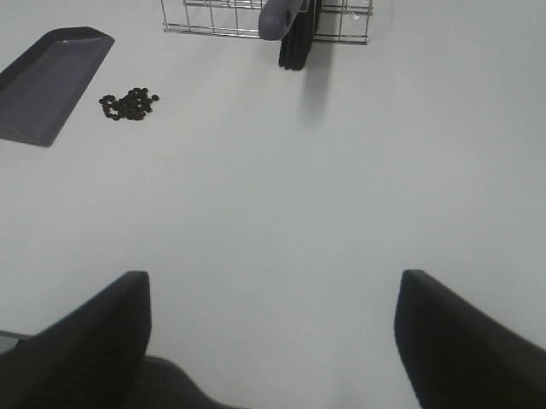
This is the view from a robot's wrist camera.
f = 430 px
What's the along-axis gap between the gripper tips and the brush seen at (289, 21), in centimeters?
Ignoring sideways offset, the brush seen at (289, 21) is ahead of the fingertips along the approach axis by 33.6cm.

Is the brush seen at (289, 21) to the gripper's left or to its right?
In the photo, the brush seen at (289, 21) is found to the right of the gripper.

